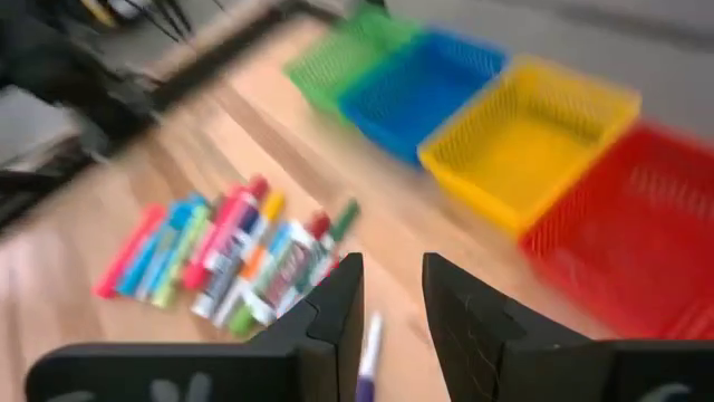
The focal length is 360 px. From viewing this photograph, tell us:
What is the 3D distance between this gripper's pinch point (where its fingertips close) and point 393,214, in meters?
0.260

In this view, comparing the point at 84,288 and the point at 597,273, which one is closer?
the point at 597,273

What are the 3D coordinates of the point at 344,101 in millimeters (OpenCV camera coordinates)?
(-16, -110, 396)

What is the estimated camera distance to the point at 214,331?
1.151 feet

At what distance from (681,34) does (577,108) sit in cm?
23.3

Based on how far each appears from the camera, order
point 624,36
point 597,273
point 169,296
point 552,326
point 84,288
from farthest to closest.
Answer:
1. point 624,36
2. point 84,288
3. point 169,296
4. point 597,273
5. point 552,326

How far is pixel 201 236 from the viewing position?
1.347 feet

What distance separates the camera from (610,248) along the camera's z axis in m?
0.289

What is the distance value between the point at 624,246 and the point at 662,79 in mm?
266

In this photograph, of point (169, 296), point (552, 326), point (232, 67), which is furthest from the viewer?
point (232, 67)

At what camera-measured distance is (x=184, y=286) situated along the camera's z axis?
1.279 ft

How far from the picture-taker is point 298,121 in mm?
489

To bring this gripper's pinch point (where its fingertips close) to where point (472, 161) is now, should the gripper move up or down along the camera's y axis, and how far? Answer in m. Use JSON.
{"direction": "up", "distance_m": 0.060}

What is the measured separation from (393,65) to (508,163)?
6.62 inches

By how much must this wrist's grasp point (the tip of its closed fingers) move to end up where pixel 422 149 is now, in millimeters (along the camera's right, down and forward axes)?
(47, -67, 220)

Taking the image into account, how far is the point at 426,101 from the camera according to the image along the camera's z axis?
43.9cm

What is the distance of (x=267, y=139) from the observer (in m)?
0.487

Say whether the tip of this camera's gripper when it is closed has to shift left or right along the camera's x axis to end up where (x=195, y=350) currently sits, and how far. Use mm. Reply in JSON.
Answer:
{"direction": "left", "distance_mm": 27}

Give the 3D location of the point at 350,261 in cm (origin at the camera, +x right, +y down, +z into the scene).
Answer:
(-0.2, 1.6, 9.9)

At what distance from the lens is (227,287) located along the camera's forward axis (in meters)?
0.364

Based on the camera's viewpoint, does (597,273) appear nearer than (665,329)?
No

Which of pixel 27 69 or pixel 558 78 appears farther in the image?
pixel 27 69

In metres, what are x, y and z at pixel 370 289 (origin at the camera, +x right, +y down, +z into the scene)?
(0.011, 0.080, 0.331)

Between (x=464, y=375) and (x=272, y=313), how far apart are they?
0.936 feet

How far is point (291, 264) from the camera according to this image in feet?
1.152

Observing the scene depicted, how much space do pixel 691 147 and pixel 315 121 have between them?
37.8 centimetres

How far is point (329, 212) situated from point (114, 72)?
1.418ft
